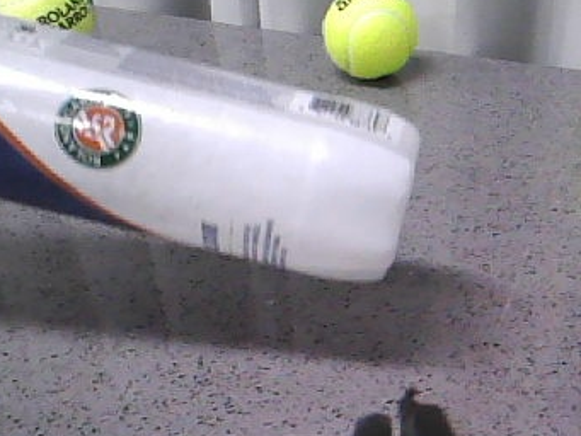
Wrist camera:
Between pixel (396, 77) and pixel (65, 421), what's closest to the camera? Answer in JSON. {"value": "pixel (65, 421)"}
From pixel (382, 29), how far is pixel (157, 341) (mm)? Answer in JSON. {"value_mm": 299}
what is distance of pixel (413, 266) to the camera
Give it in mm. Answer in JSON. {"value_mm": 425}
What's the z-distance of pixel (469, 162) from the camera (mm)? Answer in JSON. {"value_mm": 515}
Would pixel (382, 336) be farther from the viewpoint than pixel (382, 29)? Answer in JSON. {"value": false}
What's the depth to pixel (157, 341) (mm)? Answer in JSON. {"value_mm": 388}
